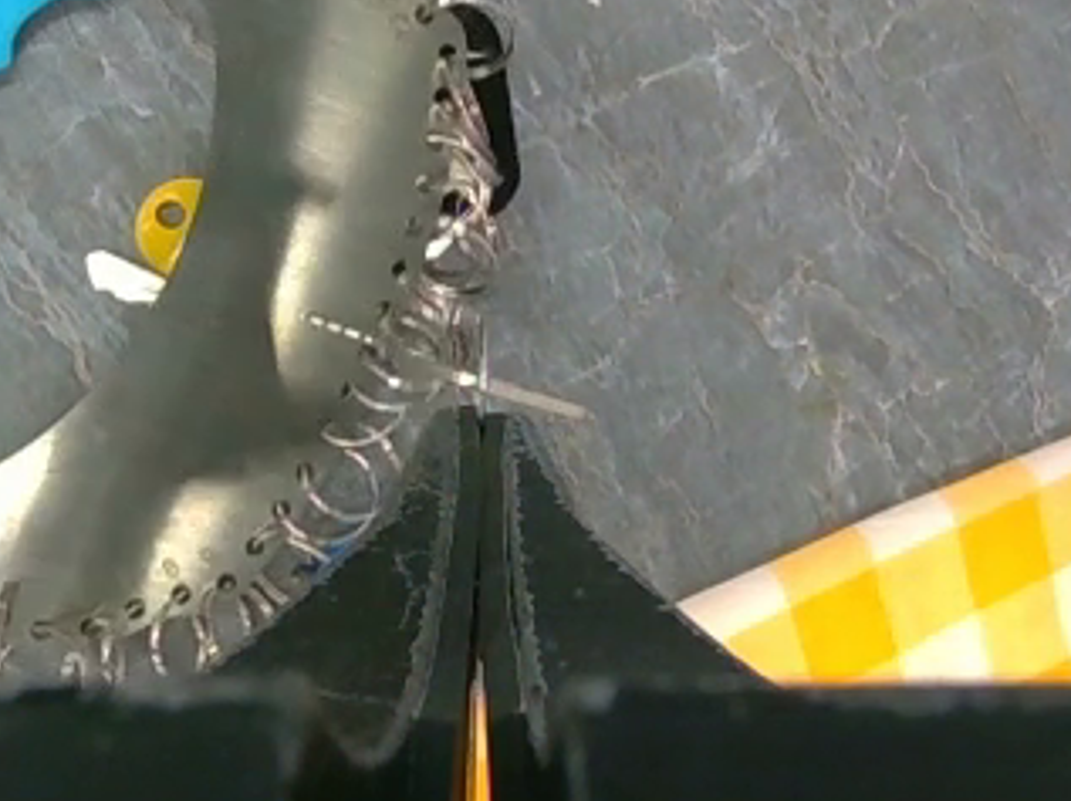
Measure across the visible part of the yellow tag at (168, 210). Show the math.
Real size ≈ 2.0 cm
Endpoints: (146, 266), (181, 178)
Apparent size = √((181 - 146)² + (266 - 178)²) = 95 px
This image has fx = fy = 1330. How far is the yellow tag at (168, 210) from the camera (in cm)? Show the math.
Depth = focal length × real size / apparent size = 1330 × 2.0 / 95 = 28.0 cm
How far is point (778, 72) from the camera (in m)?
0.328
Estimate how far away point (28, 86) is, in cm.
26.9
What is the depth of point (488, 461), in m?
0.128
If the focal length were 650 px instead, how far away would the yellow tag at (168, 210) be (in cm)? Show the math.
Depth = focal length × real size / apparent size = 650 × 2.0 / 95 = 13.7 cm
